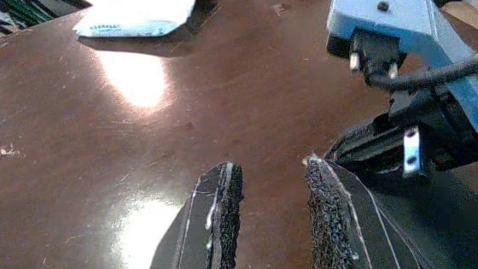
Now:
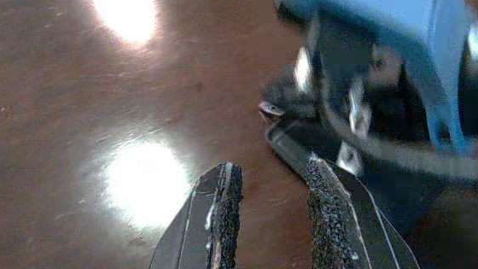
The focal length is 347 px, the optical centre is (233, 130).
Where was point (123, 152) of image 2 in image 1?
[124, 183]
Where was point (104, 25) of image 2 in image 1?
[110, 83]
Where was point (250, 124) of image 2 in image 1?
[231, 153]
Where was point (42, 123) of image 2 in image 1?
[57, 164]
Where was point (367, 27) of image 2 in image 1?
moved
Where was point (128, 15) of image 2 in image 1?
[130, 74]
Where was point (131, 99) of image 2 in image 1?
[132, 140]
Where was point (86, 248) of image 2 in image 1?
[91, 263]
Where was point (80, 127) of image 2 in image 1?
[89, 165]
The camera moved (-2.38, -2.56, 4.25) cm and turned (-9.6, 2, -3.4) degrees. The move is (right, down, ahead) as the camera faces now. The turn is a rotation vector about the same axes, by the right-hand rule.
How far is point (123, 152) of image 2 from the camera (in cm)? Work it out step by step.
Same point in image 1: (124, 183)
Lens distortion: small
Corrected for the turn = (124, 183) rotated by (9.6, -2, 3.4) degrees = (110, 118)
Shift in y = 118 - 152 = -34 px
Pixels from centre = 118 - 130 = -12 px
Depth = (focal length * move down - pixels from centre * move ahead) / shift = (347 * (-2.56) - (-12) * 4.25) / (-34) = (-888.32 - (-51)) / (-34) = -837.32 / (-34) = 24.6 cm
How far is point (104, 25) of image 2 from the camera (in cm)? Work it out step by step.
Same point in image 1: (110, 83)
Lens distortion: small
Corrected for the turn = (110, 83) rotated by (9.6, -2, 3.4) degrees = (96, 13)
Shift in y = 13 - 25 = -12 px
Pixels from centre = 13 - 130 = -117 px
Depth = (focal length * move down - pixels from centre * move ahead) / shift = (347 * (-2.56) - (-117) * 4.25) / (-12) = (-888.32 - (-497.25)) / (-12) = -391.07 / (-12) = 32.6 cm
